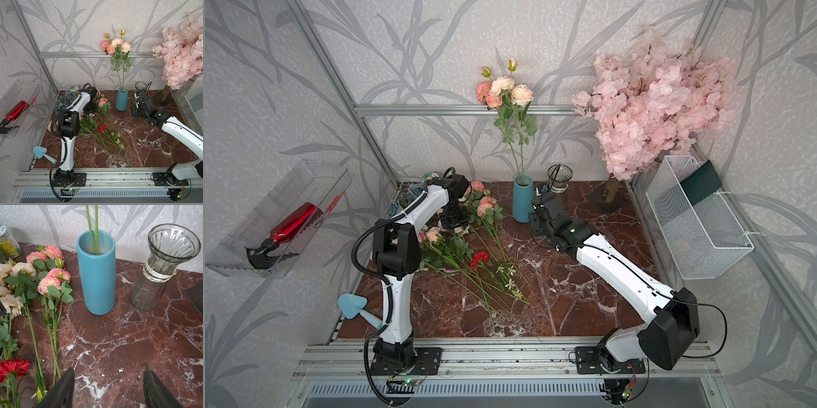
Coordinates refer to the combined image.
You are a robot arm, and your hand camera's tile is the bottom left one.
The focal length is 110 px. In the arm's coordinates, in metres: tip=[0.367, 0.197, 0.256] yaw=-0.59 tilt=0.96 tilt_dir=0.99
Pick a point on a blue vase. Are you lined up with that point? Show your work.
Blue vase: pixel (97, 275)
Going straight down, the gripper lands at: (109, 373)
Gap right in the picture ≈ -0.024 m
Gap up in the picture ≈ 0.160 m
Picture right, in the arm's axes = (cos(yaw), sin(yaw)) = (cos(-0.59), sin(-0.59)) = (0.831, -0.556)
Picture up, in the arm's axes = (-sin(yaw), cos(yaw)) = (0.556, 0.831)
Move = gap right * picture right + gap up * picture up = -0.024 * (0.831, -0.556) + 0.160 * (0.556, 0.831) = (0.069, 0.146) m
Target = tip + move = (0.367, 0.197) + (0.069, 0.146) = (0.436, 0.343) m
Distance to move = sqrt(0.069^2 + 0.146^2) = 0.161 m
Lined up (within 0.02 m)? 0.161 >= 0.02, so no
